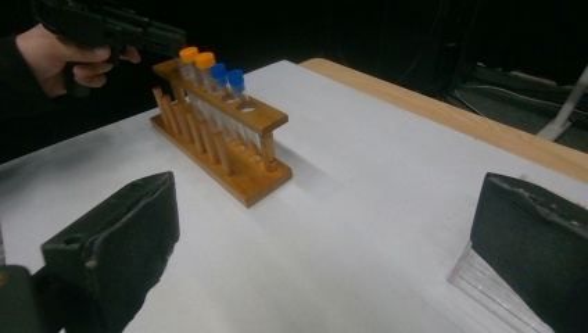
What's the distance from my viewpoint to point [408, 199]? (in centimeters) Close to 32.3 cm.
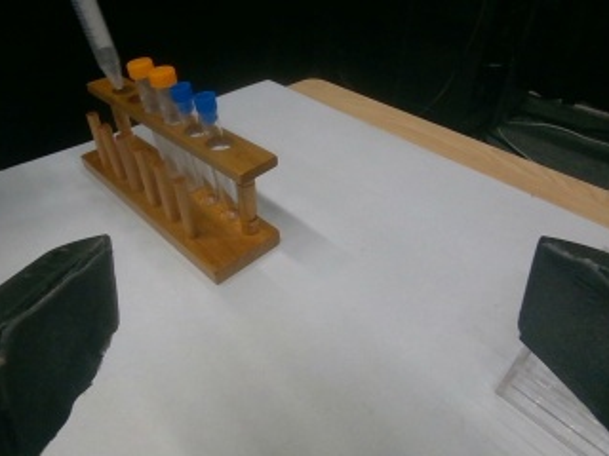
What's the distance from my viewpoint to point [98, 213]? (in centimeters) Close to 37.7 cm.
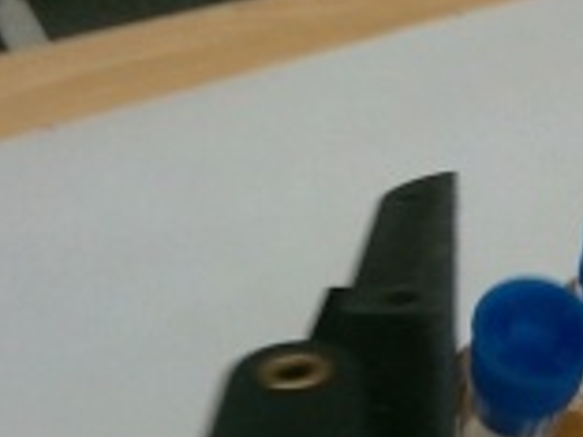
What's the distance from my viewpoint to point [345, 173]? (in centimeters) Close to 31.9 cm.
